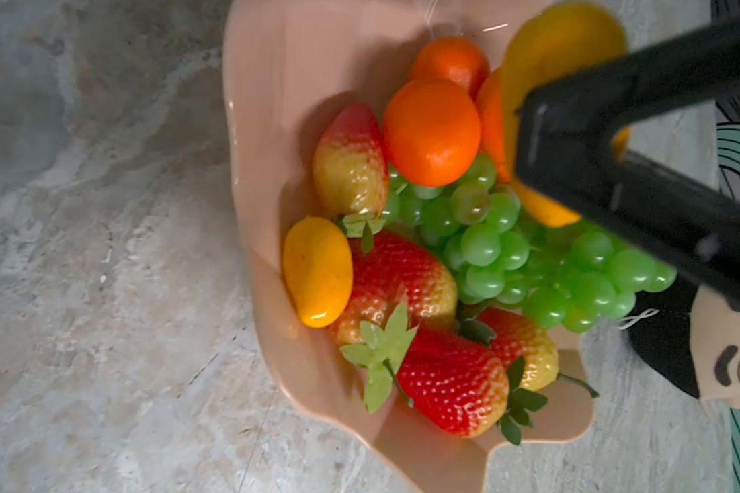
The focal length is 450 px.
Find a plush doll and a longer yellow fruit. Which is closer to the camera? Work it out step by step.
Plush doll: pixel (704, 342), depth ≈ 33.7 cm
Longer yellow fruit: pixel (314, 250), depth ≈ 16.4 cm
Compare the depths: 16.4 < 33.7
Answer: longer yellow fruit
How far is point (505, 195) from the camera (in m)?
0.219
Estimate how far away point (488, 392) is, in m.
0.196
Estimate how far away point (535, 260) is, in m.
0.236
